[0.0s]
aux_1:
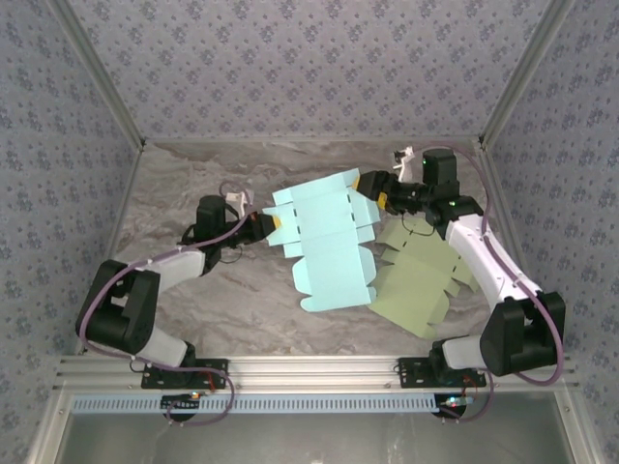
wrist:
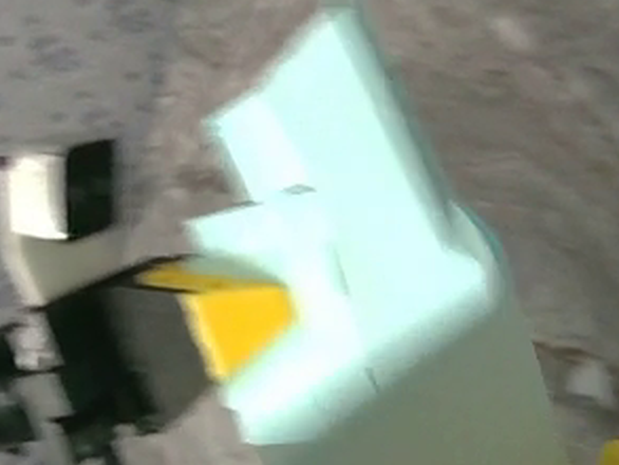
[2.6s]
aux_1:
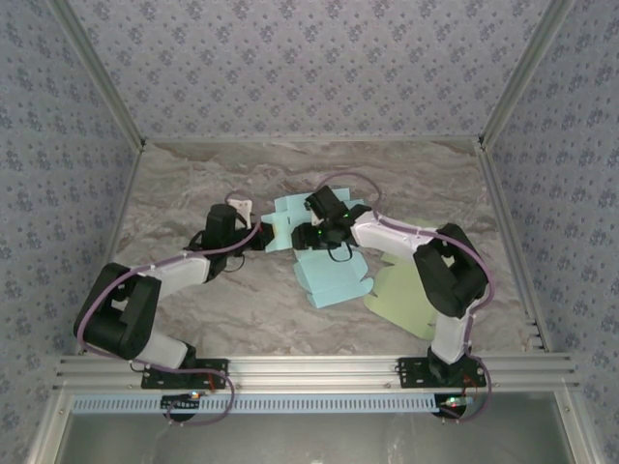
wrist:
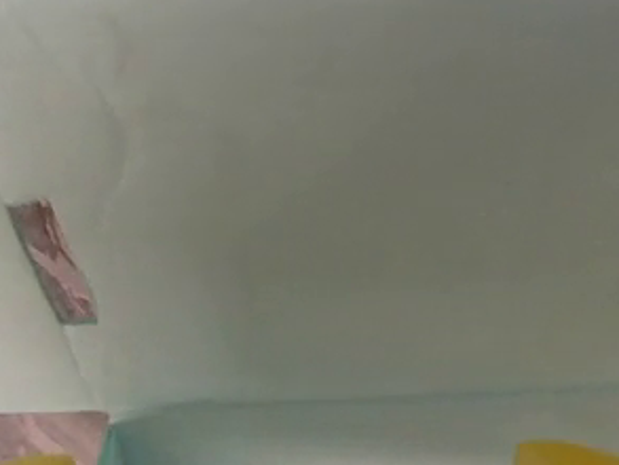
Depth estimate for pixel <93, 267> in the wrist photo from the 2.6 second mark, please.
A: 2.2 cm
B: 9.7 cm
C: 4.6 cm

B: 9.7 cm

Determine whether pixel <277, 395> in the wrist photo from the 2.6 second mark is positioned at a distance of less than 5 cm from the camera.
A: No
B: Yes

A: No

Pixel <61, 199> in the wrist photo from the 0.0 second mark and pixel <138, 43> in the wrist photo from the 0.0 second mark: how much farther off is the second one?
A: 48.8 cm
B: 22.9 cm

A: 48.8 cm

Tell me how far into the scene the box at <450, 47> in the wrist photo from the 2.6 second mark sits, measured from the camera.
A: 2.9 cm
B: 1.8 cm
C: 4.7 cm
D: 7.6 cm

D: 7.6 cm

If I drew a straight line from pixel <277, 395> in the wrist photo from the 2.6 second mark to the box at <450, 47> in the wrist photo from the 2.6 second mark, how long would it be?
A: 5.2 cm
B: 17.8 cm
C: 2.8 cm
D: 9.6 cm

A: 5.2 cm

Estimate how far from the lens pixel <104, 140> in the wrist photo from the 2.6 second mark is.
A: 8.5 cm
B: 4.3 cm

A: 8.5 cm

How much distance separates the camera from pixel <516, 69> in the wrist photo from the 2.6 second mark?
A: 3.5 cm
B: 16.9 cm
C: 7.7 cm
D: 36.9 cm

C: 7.7 cm

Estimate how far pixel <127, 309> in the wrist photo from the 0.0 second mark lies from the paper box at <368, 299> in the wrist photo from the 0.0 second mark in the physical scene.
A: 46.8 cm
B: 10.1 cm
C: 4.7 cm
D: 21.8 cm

B: 10.1 cm

